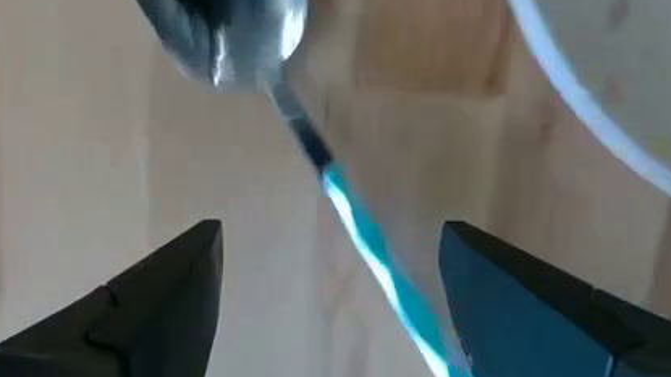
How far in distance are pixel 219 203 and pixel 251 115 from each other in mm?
25

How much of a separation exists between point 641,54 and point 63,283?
161 mm

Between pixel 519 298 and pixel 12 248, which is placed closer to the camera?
pixel 519 298

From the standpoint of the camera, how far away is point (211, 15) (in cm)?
11.8

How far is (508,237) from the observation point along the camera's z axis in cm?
13.9

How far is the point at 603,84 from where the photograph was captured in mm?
127

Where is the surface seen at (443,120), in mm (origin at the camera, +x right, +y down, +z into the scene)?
(26, -17, 131)

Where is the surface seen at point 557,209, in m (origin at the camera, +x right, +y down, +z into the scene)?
(0.055, 0.005, 0.137)

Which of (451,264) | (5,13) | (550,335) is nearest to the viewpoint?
(550,335)

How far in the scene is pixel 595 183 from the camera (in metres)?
0.135

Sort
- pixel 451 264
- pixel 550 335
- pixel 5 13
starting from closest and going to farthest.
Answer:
pixel 550 335 < pixel 451 264 < pixel 5 13

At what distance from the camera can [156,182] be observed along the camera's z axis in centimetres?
13.6

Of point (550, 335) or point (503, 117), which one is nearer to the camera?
point (550, 335)

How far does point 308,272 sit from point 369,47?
0.200 feet

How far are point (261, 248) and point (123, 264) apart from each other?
3.9 centimetres

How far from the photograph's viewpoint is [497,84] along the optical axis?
0.421ft

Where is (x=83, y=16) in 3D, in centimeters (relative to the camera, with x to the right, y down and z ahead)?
(-6.4, -4.3, 12.4)

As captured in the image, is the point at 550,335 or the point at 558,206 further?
the point at 558,206

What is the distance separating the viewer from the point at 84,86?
0.424ft

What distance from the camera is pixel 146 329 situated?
6.2 centimetres

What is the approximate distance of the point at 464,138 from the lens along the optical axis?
0.132 meters

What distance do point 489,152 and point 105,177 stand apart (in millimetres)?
100

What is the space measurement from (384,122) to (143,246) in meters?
0.073
